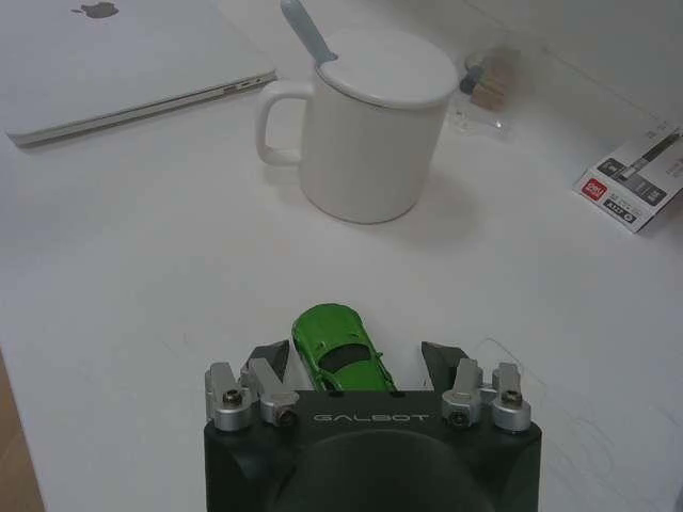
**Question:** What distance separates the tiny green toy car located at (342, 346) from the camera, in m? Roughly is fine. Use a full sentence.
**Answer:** From where the picture was taken, the tiny green toy car located at (342, 346) is about 0.21 m away.

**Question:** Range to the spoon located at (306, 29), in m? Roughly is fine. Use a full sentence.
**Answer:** The picture puts the spoon located at (306, 29) at a depth of 0.22 m.

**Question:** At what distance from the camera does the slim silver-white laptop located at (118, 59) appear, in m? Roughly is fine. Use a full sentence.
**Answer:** Looking through the camera, the slim silver-white laptop located at (118, 59) is about 0.35 m away.

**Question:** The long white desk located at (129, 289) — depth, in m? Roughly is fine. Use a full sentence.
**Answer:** The camera sees the long white desk located at (129, 289) at a depth of 0.24 m.

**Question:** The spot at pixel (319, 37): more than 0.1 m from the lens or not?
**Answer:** yes

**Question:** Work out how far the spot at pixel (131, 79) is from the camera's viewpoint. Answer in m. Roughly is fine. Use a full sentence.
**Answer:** Seen from the camera, the spot at pixel (131, 79) lies at a depth of 0.34 m.

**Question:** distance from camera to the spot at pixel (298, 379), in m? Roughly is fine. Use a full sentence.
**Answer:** The camera depth at the spot at pixel (298, 379) is 0.22 m.

